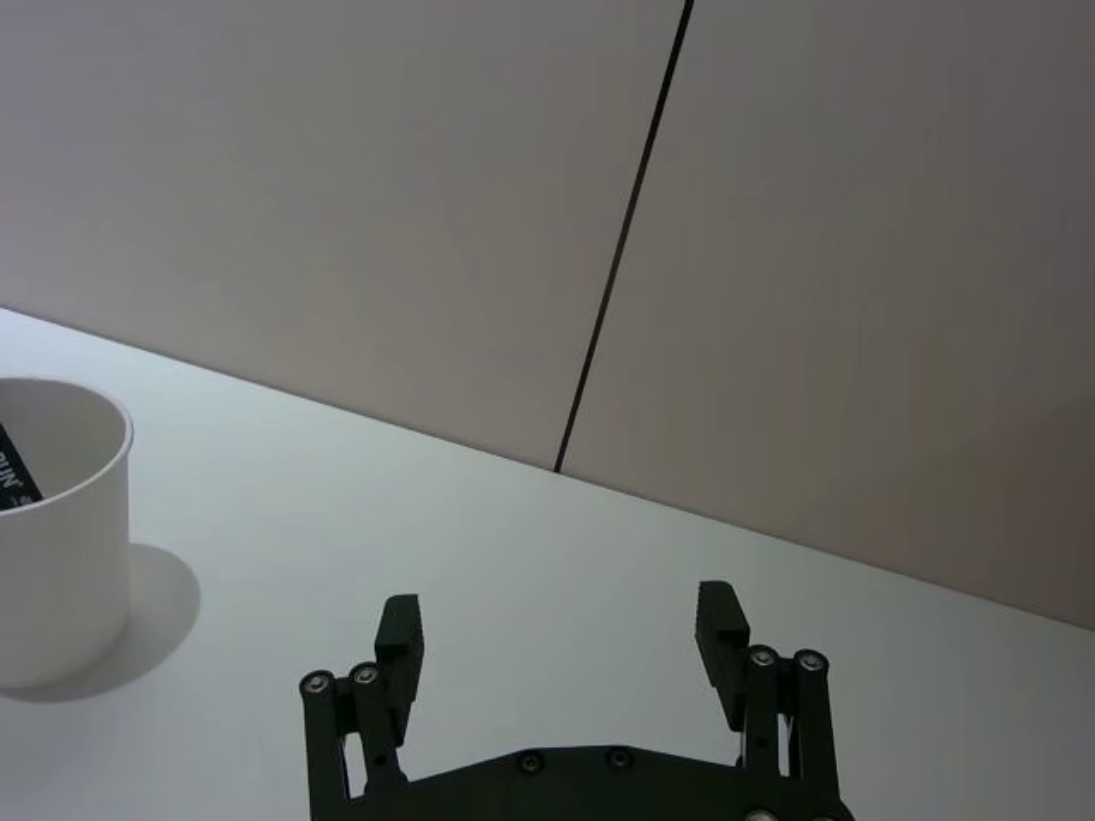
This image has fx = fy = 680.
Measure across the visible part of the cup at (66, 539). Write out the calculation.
Real size ≈ 12.9 cm
Edges: (66, 383), (66, 676)
Apparent size = 676 − 383 = 293 px
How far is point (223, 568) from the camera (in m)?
0.366
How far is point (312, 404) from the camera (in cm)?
49.8
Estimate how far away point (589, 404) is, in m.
0.460
